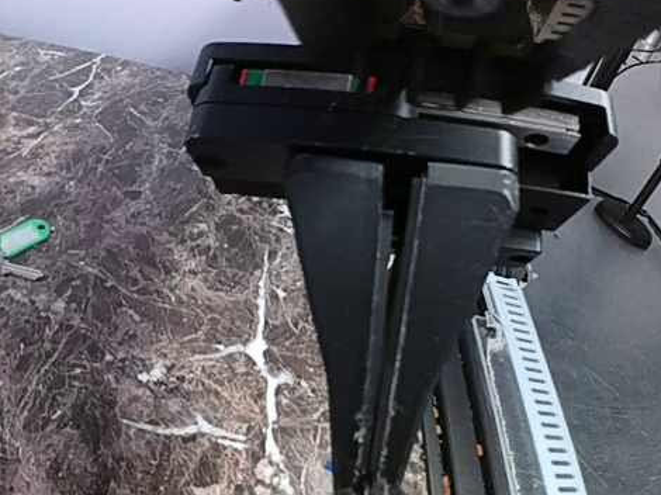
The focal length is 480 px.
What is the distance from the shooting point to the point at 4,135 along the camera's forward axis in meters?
0.384

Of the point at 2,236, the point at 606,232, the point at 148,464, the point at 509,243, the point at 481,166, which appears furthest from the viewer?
the point at 606,232

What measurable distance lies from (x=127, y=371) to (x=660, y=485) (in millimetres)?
404

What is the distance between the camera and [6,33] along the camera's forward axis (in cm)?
63.3

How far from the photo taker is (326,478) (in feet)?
0.808

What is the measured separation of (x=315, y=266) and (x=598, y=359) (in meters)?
0.408

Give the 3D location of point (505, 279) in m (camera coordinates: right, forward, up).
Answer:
(0.173, 0.455, -0.031)

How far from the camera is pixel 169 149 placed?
45.0cm

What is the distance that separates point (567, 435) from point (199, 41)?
0.671m

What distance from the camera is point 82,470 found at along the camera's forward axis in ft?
0.671

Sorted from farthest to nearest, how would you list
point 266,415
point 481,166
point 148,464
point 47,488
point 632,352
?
point 632,352 > point 266,415 > point 148,464 > point 47,488 > point 481,166

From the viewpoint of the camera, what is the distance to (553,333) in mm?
409

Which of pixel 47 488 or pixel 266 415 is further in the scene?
pixel 266 415

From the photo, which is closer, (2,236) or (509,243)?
(509,243)

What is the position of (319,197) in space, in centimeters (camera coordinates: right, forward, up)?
(-0.2, 9.4, 1.0)

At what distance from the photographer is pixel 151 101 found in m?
0.514

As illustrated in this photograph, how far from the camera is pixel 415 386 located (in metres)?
0.093

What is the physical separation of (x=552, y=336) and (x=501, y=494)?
0.185m

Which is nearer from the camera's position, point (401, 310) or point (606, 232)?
point (401, 310)

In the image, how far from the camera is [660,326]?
0.486m

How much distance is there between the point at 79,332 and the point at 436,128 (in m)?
0.258

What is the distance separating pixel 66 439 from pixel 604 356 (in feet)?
1.463

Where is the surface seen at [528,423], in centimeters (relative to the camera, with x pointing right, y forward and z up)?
(14.3, 31.6, -12.9)
